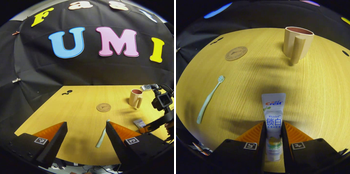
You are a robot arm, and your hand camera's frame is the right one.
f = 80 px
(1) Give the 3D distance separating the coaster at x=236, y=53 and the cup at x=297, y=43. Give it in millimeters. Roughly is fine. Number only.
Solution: 223
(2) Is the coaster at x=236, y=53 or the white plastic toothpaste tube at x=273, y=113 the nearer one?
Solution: white plastic toothpaste tube
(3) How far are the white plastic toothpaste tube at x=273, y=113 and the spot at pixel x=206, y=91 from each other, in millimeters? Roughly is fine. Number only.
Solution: 223
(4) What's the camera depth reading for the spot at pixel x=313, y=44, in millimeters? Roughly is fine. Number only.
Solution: 244
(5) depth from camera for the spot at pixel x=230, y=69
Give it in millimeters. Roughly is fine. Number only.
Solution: 226
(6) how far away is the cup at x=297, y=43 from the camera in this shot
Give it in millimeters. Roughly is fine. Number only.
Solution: 123
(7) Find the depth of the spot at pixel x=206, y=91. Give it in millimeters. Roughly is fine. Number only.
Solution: 205
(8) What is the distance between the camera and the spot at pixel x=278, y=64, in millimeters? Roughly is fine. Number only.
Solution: 206
